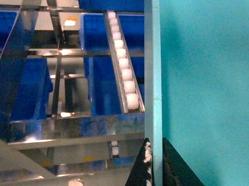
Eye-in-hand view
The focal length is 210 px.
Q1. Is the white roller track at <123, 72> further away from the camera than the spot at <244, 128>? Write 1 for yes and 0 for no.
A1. 1

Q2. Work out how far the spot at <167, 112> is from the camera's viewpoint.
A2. ~186 millimetres.

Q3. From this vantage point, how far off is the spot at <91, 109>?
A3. ~675 millimetres.

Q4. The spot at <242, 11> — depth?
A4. ~225 millimetres.

